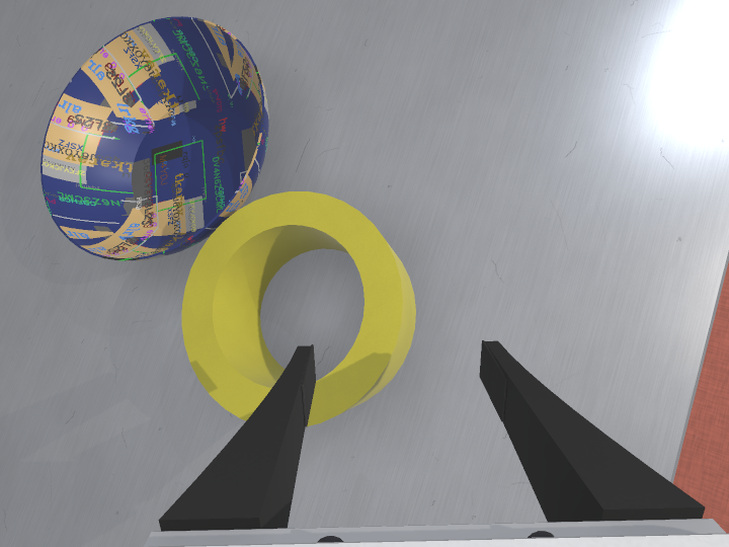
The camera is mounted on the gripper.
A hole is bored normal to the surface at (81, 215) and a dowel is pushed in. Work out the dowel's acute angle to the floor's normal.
62°
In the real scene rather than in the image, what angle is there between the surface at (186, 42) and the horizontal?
62°
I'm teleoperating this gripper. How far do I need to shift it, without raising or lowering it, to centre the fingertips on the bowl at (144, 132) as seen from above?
19.4 centimetres
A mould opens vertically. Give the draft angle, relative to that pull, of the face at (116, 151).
42°
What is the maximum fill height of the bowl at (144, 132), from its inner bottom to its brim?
4.1 centimetres
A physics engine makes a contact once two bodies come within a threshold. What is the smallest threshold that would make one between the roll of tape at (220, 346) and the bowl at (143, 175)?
0.6 centimetres
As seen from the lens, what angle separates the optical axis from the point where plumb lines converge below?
17°
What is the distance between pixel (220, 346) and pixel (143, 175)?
15.6 centimetres
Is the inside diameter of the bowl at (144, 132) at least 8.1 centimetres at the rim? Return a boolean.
true
